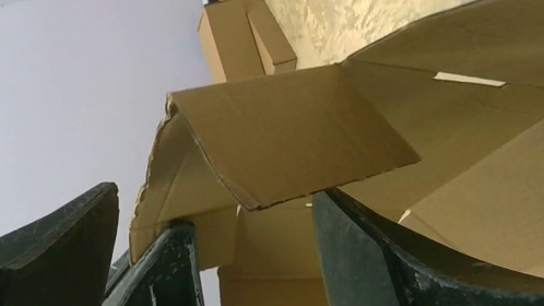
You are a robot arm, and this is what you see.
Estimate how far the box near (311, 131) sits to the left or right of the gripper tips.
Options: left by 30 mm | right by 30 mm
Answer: right by 30 mm
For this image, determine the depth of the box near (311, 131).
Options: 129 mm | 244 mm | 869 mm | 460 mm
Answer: 129 mm
